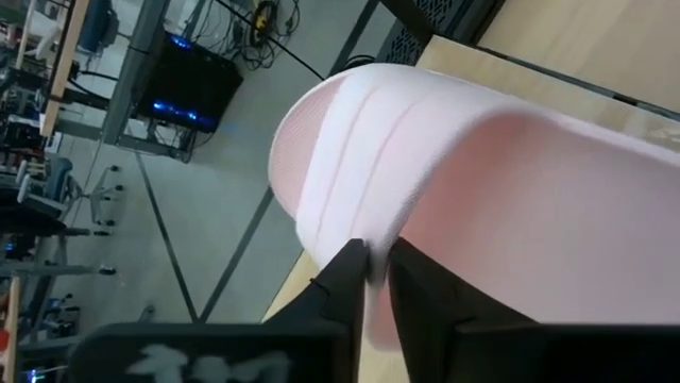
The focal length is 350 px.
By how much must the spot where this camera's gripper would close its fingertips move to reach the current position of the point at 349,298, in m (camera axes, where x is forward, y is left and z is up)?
(-0.043, 0.009, -0.001)

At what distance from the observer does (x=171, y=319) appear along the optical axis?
7.403 ft

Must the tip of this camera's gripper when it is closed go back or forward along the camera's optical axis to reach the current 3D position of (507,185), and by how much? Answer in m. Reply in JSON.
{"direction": "forward", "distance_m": 0.035}

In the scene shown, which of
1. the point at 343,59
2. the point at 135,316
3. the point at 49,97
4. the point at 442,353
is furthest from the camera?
the point at 135,316

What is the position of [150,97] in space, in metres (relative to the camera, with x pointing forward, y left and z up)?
(1.959, 1.098, 0.557)

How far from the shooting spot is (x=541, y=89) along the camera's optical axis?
0.469 ft

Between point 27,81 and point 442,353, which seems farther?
point 27,81

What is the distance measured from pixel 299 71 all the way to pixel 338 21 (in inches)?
12.08

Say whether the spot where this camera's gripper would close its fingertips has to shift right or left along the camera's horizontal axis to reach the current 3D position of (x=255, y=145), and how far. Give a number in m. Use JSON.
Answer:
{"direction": "left", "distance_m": 0.490}

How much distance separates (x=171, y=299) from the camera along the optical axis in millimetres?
2301

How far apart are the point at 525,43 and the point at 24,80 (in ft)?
8.619

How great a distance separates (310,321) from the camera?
0.187 feet

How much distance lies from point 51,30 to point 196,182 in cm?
115.4

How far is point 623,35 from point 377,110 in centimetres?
13.9

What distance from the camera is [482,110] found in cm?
9.6

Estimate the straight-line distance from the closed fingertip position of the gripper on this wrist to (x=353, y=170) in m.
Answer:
0.031

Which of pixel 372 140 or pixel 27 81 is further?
pixel 27 81

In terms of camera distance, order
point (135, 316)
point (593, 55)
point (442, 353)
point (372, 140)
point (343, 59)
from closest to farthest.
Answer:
point (442, 353), point (372, 140), point (593, 55), point (343, 59), point (135, 316)

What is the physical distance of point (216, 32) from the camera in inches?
86.98

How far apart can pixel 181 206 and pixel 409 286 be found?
8.535 ft

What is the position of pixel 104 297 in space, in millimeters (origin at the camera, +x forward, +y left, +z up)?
(3185, 2218, -963)

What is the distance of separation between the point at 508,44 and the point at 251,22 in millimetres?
2191

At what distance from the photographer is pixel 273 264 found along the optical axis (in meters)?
1.657

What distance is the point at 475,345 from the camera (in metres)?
0.051

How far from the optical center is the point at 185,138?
2.389 meters

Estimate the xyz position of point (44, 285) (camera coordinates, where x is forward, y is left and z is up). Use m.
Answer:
(3.071, 2.685, -0.823)

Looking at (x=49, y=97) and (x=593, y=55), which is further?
(x=49, y=97)
